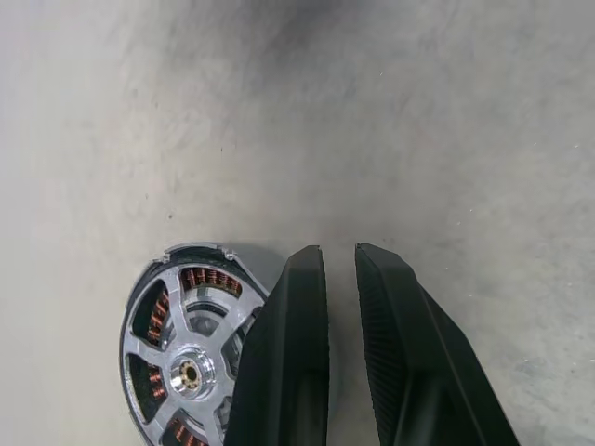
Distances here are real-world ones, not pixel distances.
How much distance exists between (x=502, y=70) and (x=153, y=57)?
0.572 ft

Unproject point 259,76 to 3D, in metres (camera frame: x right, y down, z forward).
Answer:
(-0.018, -0.066, 0.165)

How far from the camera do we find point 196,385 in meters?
0.131

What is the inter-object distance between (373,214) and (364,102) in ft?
0.141

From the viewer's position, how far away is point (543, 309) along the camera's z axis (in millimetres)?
107

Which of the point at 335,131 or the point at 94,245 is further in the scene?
the point at 94,245

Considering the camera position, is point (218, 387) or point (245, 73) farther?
point (245, 73)

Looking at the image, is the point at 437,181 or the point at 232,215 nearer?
the point at 437,181

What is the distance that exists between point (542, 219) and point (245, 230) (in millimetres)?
109

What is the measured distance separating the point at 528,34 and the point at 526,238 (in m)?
0.063

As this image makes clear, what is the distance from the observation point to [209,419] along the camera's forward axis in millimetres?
128

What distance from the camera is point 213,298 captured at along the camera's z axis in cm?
13.7

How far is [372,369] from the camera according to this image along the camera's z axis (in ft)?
0.254

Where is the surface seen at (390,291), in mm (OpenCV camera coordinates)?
(18, 13, 71)

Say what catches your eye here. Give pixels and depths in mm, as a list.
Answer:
- housing [140, 307]: 151 mm

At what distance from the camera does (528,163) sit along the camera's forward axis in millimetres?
111

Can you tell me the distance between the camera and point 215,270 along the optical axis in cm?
13.7

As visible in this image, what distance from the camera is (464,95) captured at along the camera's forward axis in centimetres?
12.2
